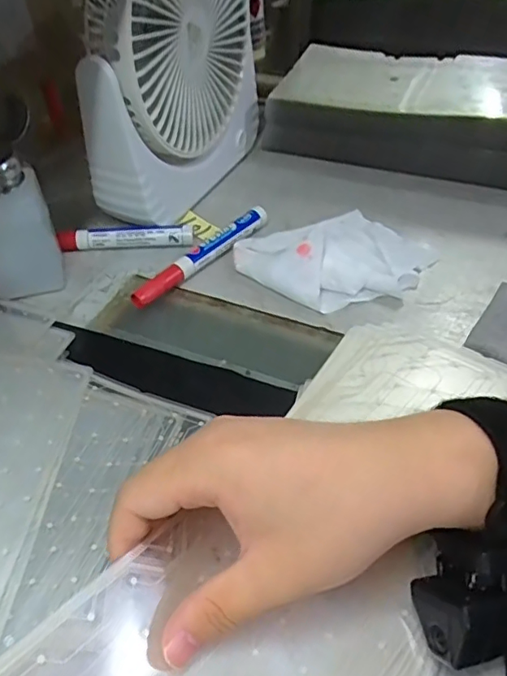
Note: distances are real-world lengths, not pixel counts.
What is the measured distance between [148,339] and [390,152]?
0.967ft

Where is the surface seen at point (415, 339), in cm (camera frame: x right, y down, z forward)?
(10.2, 0.3, 36.1)

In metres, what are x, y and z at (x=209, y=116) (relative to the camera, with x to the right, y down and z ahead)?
(-0.040, -0.186, 0.481)

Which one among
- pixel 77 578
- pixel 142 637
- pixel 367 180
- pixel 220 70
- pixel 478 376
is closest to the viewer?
pixel 142 637

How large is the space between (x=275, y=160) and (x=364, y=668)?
1.539ft

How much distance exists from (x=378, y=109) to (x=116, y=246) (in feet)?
0.829

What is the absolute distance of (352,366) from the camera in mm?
341

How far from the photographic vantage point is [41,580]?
24.8cm

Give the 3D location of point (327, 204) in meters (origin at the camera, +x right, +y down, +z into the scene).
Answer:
(0.062, -0.115, 0.499)

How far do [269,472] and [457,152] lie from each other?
39.7 centimetres

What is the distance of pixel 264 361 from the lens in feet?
1.177

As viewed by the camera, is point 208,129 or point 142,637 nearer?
point 142,637

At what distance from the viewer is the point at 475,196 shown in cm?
51.0

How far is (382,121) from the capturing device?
1.654 ft

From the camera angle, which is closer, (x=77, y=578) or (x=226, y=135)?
(x=77, y=578)

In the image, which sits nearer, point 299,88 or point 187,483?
point 187,483

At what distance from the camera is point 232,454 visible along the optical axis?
0.205 metres

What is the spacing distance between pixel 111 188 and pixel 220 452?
0.310 metres

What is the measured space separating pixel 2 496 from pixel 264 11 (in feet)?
2.424

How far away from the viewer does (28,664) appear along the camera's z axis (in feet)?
0.587

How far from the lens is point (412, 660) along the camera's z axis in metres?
0.220

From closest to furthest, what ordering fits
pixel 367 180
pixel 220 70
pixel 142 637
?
pixel 142 637, pixel 220 70, pixel 367 180

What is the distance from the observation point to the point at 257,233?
0.470 metres
